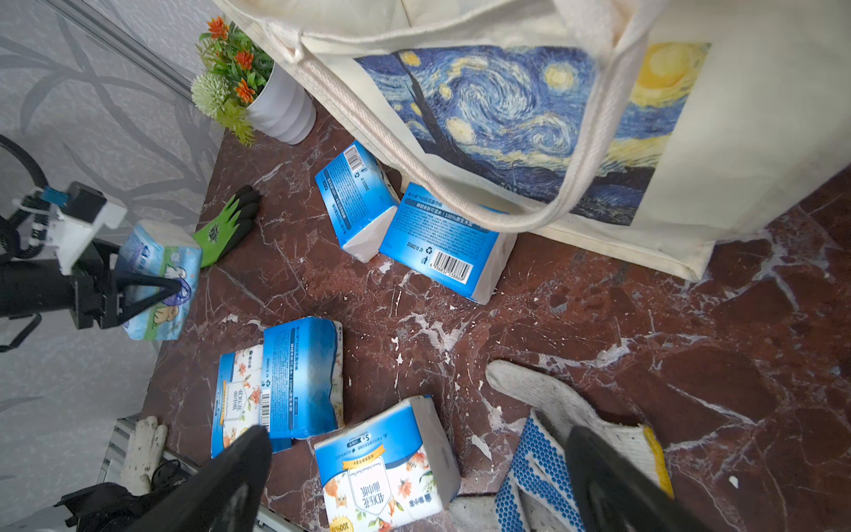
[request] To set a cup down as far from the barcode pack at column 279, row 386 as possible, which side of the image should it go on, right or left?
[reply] Right.
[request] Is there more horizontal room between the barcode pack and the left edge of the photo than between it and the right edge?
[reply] No.
